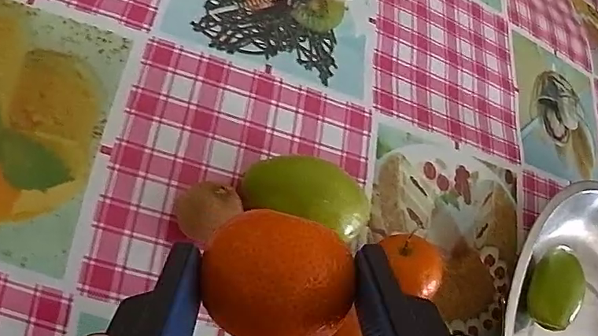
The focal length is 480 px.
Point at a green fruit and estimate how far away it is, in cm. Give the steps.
Location: (300, 186)
Opposite edges: (247, 170), (368, 214)
Size in pixels = sqrt((368 - 247)^2 + (214 - 170)^2) = 129 px
Actual size: about 5.4 cm
Depth = focal length * actual size / size in pixels = 480 * 5.4 / 129 = 20.1 cm
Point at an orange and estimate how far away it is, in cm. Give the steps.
Location: (278, 275)
Opposite edges: (201, 260), (351, 305)
Size in pixels = sqrt((351 - 201)^2 + (305 - 260)^2) = 157 px
Actual size: about 3.7 cm
Depth = focal length * actual size / size in pixels = 480 * 3.7 / 157 = 11.3 cm
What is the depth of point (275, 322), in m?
0.105
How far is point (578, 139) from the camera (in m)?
0.337
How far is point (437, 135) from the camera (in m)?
0.270
